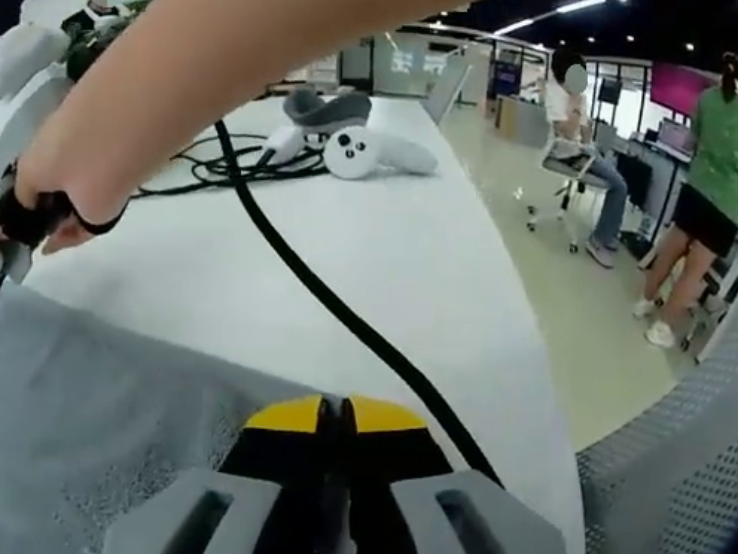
What's the camera depth reading for pixel <539, 58> (centimetres)? Leave out the unit. -> 427
What's the camera depth reading for pixel <289, 127> (centimetres)? Leave out the unit. -> 38
What's the camera depth reading for pixel <479, 61> (centimetres)? Leave out the unit. -> 461
What's the camera depth reading for pixel <289, 233> (centimetres)? Leave out the unit. -> 24
What's the camera depth reading for pixel <106, 365> (centimetres)? Leave out the unit. -> 12
What's the camera depth reading for pixel <317, 102> (centimetres)? Leave out the unit. -> 53
